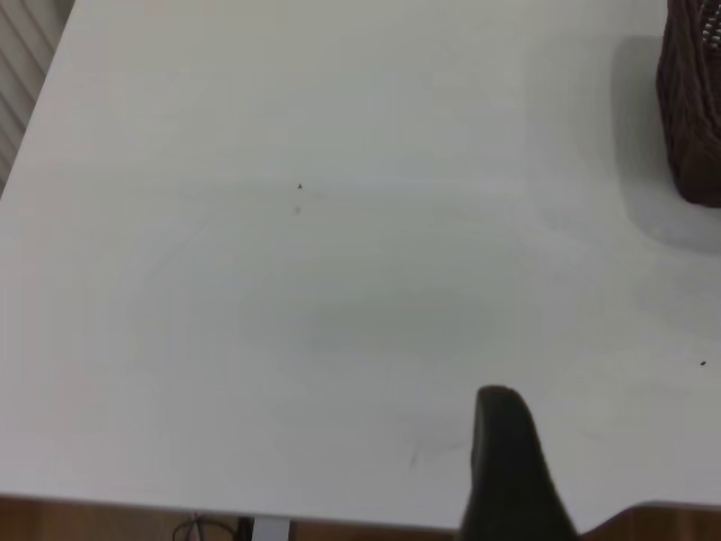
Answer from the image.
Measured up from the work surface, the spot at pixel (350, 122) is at 0.0 cm.
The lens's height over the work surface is 41.8 cm.
